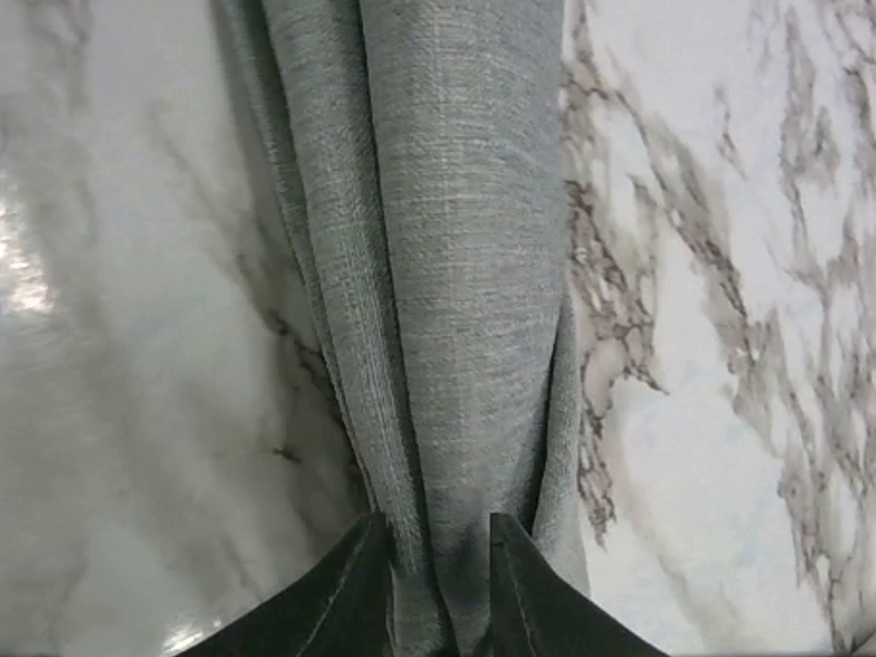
What forward distance along the gripper's pointing direction separates the fingertips from the grey cloth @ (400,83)?
[a] 28 inches
[b] 13 inches
[c] 6 inches
[d] 3 inches

[d]

Is the closest approach of the TCP's axis to the grey cloth within 1 inch?
[a] No
[b] Yes

[a]

